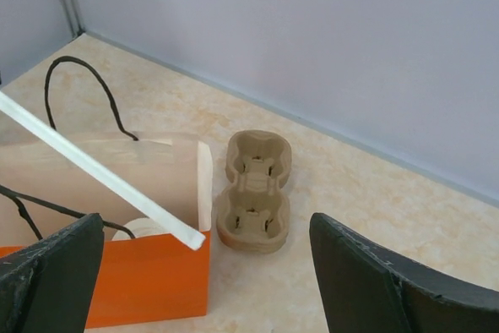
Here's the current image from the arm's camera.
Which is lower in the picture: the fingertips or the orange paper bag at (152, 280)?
the orange paper bag at (152, 280)

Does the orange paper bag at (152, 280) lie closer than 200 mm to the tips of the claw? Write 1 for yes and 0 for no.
0

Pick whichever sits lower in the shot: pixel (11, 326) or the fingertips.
pixel (11, 326)

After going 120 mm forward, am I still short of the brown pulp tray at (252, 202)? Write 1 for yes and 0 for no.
1

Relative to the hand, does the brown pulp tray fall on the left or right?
right

